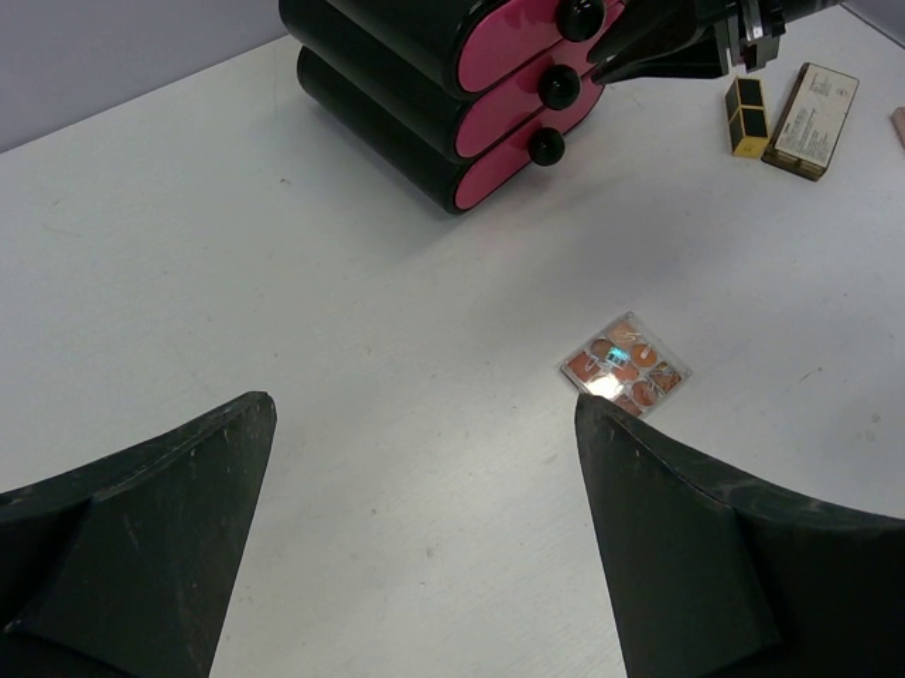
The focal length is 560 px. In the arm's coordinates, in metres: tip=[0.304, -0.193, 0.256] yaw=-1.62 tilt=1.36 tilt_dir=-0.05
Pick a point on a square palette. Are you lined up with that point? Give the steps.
Square palette: pixel (627, 367)
Spot straight below the gripper: (431, 535)
Offset right in the image ~ 0.141 m
Offset up in the image ~ 0.117 m
Image right, in the arm's axes = (cos(yaw), sin(yaw)) = (cos(-1.62), sin(-1.62)) = (-0.049, -0.999)
Image up, in the arm's axes = (-sin(yaw), cos(yaw)) = (0.999, -0.049)
Move = offset right * image right + offset up * image up = 0.141 * (-0.049, -0.999) + 0.117 * (0.999, -0.049) = (0.110, -0.147) m
New position = tip + move = (0.304, -0.193) + (0.110, -0.147) = (0.414, -0.340) m
Distance to move = sqrt(0.110**2 + (-0.147)**2) = 0.184 m
Lined up (within 0.02 m)? 0.184 >= 0.02, so no
